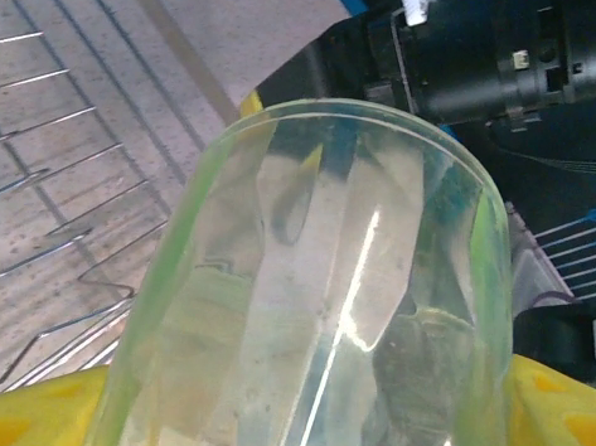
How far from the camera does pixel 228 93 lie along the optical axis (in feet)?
1.415

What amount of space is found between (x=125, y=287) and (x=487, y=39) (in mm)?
250

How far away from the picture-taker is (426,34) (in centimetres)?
20.5

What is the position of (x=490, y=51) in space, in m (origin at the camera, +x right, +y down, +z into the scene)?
(0.078, -0.069, 0.197)

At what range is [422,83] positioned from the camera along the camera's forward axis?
209 millimetres

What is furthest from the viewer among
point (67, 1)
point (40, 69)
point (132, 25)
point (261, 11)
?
point (261, 11)

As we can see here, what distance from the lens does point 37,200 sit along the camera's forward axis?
0.980 ft

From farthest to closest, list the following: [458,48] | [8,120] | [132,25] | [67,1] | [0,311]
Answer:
[132,25] → [67,1] → [8,120] → [0,311] → [458,48]

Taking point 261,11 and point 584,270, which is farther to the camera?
point 584,270

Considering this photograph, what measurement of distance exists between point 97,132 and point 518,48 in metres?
0.272

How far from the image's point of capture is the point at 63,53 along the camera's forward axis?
34.5 centimetres

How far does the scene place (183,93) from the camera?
1.312 feet

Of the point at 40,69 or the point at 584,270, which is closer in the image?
the point at 40,69

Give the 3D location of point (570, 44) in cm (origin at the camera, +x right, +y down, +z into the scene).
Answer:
(10.3, -6.8, 18.6)

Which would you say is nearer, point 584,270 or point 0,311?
point 0,311

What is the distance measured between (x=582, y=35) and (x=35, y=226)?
0.298 metres

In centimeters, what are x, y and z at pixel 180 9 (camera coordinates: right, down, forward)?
(-10.5, -19.1, 43.1)

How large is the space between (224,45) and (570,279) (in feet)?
1.827

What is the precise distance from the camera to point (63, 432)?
0.221ft

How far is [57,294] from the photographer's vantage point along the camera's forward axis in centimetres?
28.8

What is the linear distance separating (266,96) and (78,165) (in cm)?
16.6

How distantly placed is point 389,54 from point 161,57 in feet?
0.856

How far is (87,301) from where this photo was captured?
0.976 ft
